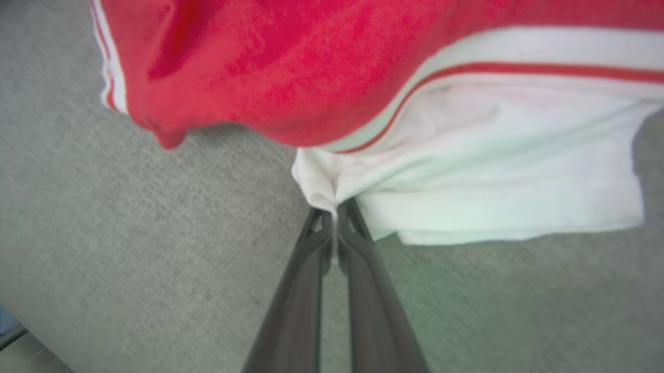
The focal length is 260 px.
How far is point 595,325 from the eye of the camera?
9.4 centimetres

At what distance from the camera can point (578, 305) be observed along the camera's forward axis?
3.58 inches

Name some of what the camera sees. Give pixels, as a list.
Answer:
- white sleeve [466,176]

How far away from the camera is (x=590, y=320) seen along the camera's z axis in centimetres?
9.3

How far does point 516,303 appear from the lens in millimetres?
90

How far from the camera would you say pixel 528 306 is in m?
0.090

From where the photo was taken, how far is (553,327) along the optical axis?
0.093 m

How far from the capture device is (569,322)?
93 mm
